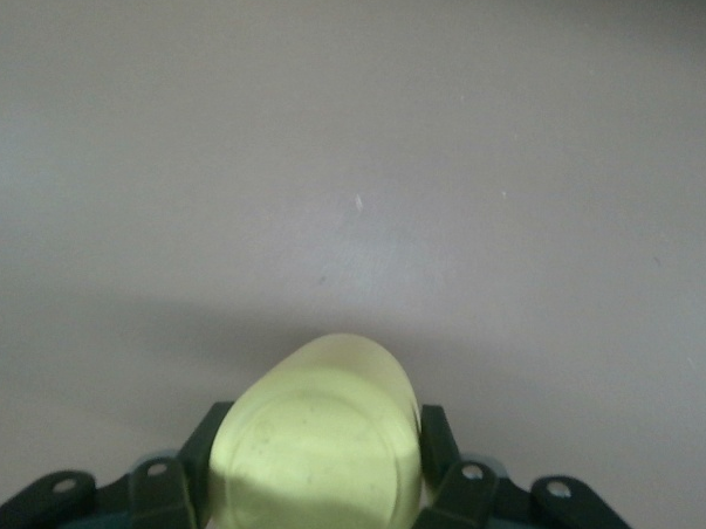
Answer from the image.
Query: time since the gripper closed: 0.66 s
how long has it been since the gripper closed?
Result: it's been 0.66 s since the gripper closed.
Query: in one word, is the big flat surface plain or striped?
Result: plain
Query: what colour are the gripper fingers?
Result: the gripper fingers are black.
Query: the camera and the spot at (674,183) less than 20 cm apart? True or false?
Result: False.
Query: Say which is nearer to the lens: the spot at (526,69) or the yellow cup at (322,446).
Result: yellow cup at (322,446)
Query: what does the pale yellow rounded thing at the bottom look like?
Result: it looks like a plastic cup seen end-on.
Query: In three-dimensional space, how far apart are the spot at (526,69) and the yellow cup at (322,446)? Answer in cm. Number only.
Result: 27.9
